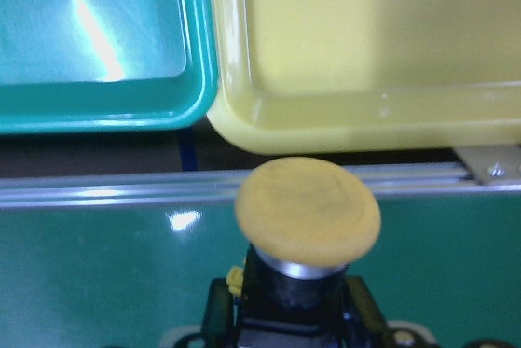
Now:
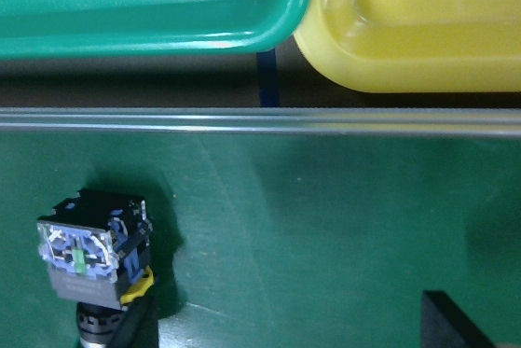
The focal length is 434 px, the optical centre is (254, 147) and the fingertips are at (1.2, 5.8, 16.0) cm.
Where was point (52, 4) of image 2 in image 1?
out of view
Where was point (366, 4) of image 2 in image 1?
[260, 85]
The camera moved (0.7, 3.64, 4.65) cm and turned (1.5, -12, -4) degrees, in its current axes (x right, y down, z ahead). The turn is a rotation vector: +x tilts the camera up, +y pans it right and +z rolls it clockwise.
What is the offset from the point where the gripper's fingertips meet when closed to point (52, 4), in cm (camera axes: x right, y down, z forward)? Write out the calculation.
Same point in image 1: out of view, so can't triangulate
Estimated depth ≈ 23.6 cm
Right of the camera = (x - centre x) · depth / focal length = (52 - 254) · 23.6 / 434 = -11.0 cm
Down from the camera = (y - centre y) · depth / focal length = (4 - 147) · 23.6 / 434 = -7.8 cm
From the fingertips = (right, down, depth) - fingertips = (-11.0, -7.8, 23.6) - (1.2, 5.8, 16.0) = (-12.2, -13.6, 7.6) cm
Would closing now pinch that exact spot? no
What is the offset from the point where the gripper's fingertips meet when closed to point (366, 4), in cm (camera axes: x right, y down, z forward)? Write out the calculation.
Same point in image 1: (260, 85)
Lens distortion: small
With the camera's turn undone = (260, 85) rotated by (-1.5, 12, 4) degrees = (356, 99)
Shift in y = 99 - 4 = 95 px
Pixels from centre = 99 - 147 = -48 px
Depth = (focal length · move down - pixels from centre · move ahead) / shift = (434 · 3.64 - (-48) · 4.65) / 95 = (1579.76 - (-223.2)) / 95 = 1802.96 / 95 = 19.0 cm
Right of the camera = (x - centre x) · depth / focal length = (366 - 254) · 19.0 / 434 = 4.9 cm
Down from the camera = (y - centre y) · depth / focal length = (4 - 147) · 19.0 / 434 = -6.3 cm
From the fingertips = (right, down, depth) - fingertips = (4.9, -6.3, 19.0) - (1.2, 5.8, 16.0) = (3.7, -12.1, 3.0) cm
Would closing now pinch that exact spot? no
